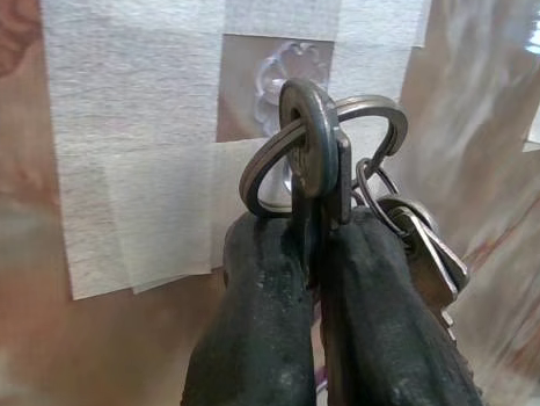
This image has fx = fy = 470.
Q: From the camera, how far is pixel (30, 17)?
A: Measured from the camera, pixel (30, 17) is 7.8 centimetres away.
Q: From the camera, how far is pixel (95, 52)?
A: Measured from the camera, pixel (95, 52) is 8.7 centimetres away.
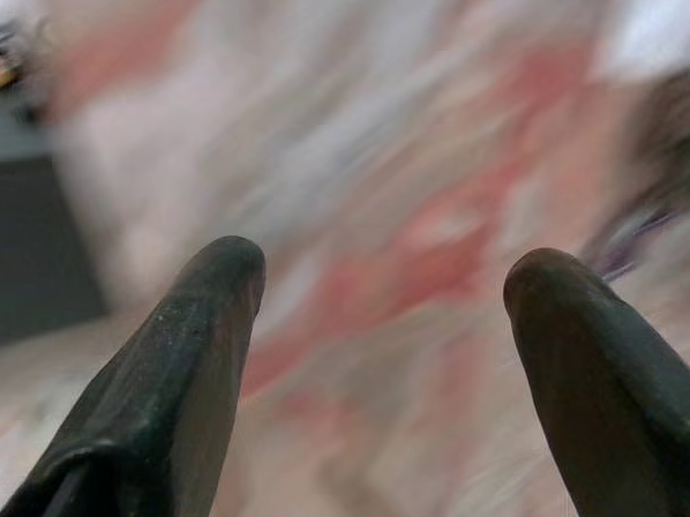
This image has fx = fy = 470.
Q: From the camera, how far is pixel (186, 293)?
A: Measured from the camera, pixel (186, 293) is 7.3 centimetres away.
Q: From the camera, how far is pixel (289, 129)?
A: Measured from the camera, pixel (289, 129) is 11.8 centimetres away.
